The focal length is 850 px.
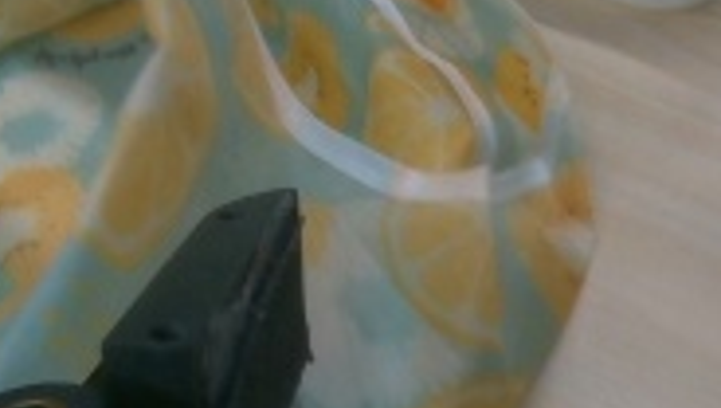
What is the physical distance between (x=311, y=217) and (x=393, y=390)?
39 mm

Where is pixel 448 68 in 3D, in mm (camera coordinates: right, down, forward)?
(23, -35, 220)

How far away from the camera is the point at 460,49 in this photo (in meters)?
0.239

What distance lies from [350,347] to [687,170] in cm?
10.5

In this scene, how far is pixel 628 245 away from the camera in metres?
0.209

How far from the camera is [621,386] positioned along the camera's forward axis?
193mm

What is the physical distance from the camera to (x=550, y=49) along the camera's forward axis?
246mm

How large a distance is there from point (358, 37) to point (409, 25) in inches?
0.92

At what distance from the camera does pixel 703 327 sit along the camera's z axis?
0.195m

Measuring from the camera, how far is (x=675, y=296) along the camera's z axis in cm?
20.0

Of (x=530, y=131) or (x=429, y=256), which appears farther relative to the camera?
(x=530, y=131)

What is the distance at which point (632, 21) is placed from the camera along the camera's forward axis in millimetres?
244

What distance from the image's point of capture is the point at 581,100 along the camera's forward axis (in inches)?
9.22

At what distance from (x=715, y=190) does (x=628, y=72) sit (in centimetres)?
4.4

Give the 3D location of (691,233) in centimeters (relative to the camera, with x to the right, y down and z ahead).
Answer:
(8.4, 0.7, 20.7)

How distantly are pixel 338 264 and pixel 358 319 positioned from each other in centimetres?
1.2

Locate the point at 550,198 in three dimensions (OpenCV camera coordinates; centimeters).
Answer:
(4.9, -0.2, 21.3)

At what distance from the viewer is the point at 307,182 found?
0.186m

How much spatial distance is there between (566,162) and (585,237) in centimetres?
2.1
